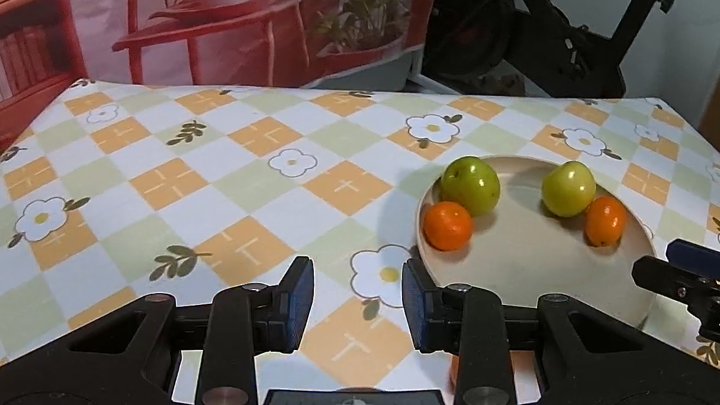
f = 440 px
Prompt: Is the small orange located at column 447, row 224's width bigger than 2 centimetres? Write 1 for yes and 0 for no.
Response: 1

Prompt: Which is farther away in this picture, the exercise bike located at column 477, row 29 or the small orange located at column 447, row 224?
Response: The exercise bike

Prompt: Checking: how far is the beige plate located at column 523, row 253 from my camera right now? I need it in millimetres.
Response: 317 millimetres

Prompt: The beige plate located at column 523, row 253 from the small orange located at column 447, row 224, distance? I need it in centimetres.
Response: 7.0 centimetres

